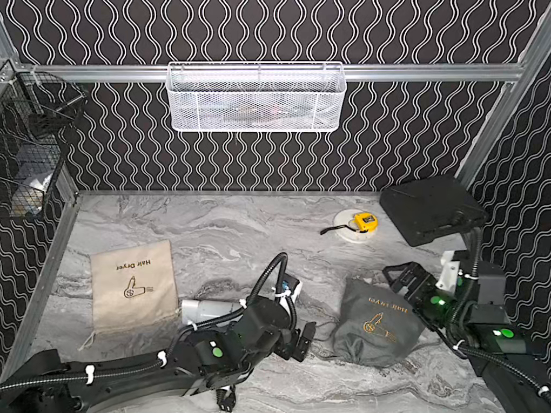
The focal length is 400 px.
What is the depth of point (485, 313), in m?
0.60
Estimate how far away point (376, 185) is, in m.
1.25
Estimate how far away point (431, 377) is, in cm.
87.9
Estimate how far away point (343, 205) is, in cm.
120.6
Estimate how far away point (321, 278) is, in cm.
104.2
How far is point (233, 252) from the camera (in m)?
1.09
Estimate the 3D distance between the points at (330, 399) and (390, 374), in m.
0.15
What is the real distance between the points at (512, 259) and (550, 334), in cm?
19.9
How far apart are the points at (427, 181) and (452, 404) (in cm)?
64.4
